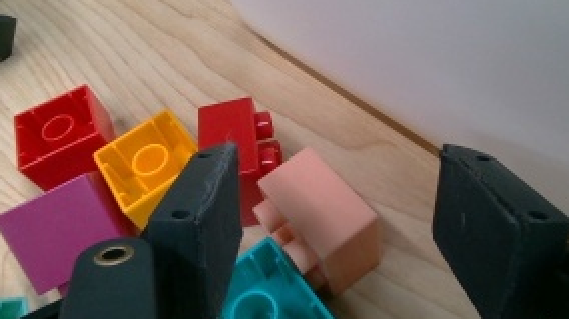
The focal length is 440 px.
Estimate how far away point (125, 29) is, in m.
0.238
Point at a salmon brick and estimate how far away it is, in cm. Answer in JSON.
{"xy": [327, 215], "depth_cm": 11.7}
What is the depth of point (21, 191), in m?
0.182
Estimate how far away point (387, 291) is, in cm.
13.4
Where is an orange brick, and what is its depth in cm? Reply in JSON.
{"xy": [147, 159], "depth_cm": 15.4}
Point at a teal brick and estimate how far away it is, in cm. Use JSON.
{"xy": [267, 317], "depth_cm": 12.1}
